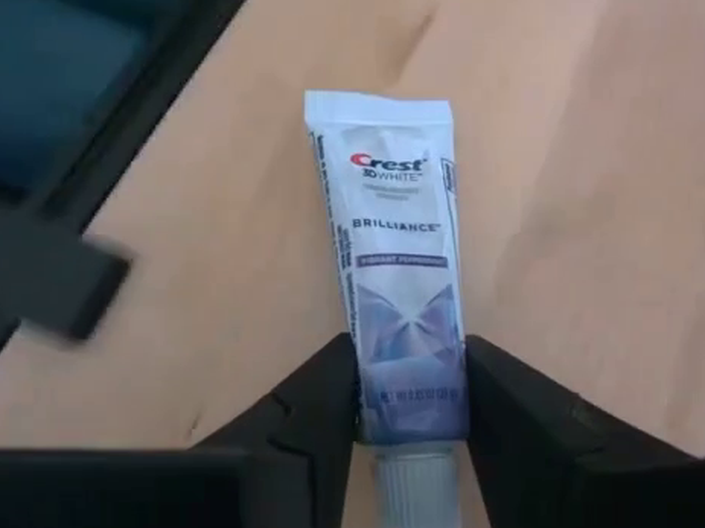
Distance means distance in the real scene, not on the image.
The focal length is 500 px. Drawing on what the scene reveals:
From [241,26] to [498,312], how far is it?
0.115 metres

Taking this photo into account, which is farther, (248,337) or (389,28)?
(389,28)

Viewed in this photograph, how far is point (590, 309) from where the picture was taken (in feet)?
0.383

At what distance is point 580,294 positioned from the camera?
11.8 centimetres

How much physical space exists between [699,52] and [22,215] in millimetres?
190

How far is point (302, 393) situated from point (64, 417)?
75 mm

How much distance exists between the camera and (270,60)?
0.485 feet

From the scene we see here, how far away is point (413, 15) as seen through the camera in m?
0.150

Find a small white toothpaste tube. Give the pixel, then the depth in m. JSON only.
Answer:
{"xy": [390, 219], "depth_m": 0.103}

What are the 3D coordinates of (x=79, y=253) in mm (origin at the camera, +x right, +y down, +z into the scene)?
(-66, -3, 121)

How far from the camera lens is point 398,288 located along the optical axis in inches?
3.85

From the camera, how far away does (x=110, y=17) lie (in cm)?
15.7

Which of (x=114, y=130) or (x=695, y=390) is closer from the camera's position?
(x=695, y=390)

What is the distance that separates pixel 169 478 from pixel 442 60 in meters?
0.139

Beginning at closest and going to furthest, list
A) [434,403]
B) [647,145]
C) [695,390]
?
[434,403] < [695,390] < [647,145]

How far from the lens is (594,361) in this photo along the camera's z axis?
113mm

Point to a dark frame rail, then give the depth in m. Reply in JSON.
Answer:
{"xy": [70, 219], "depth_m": 0.131}

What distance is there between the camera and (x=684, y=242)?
121 mm

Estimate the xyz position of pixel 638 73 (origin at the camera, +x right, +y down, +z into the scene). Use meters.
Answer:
(0.083, -0.055, 0.139)
